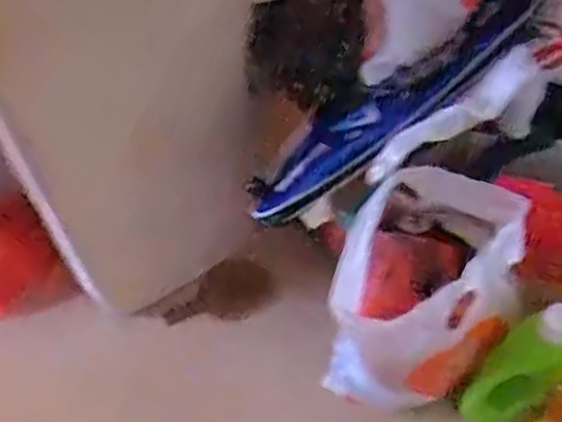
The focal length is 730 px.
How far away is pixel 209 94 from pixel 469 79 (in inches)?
19.19

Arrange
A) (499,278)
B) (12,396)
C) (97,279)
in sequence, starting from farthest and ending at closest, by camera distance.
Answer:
(12,396) > (97,279) > (499,278)

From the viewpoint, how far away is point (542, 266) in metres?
1.234

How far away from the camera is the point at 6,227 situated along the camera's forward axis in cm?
146.9

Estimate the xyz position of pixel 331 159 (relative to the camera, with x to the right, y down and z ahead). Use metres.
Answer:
(0.090, -0.091, 1.309)

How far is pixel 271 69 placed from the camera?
4.154 feet

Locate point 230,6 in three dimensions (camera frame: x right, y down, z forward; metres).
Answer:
(-0.080, -0.330, 1.208)

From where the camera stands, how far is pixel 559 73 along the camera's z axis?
1445 mm

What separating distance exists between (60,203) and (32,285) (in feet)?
0.780

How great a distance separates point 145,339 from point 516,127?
0.926 m

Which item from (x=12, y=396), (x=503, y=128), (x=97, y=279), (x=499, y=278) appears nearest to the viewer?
(x=499, y=278)

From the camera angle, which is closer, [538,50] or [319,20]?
[319,20]

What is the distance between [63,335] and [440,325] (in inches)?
35.89

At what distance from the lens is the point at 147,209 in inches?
59.33

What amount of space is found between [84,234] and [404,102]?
2.323 ft

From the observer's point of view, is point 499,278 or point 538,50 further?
point 538,50

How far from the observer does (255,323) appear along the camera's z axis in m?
1.594

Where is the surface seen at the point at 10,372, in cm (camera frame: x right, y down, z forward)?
(-62.1, 37.3, 171.0)

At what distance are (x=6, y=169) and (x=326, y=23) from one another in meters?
0.632

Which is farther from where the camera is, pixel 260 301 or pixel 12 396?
pixel 12 396

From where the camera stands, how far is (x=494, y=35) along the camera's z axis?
137.9 centimetres

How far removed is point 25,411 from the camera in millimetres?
1794

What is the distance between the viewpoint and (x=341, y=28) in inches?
48.56
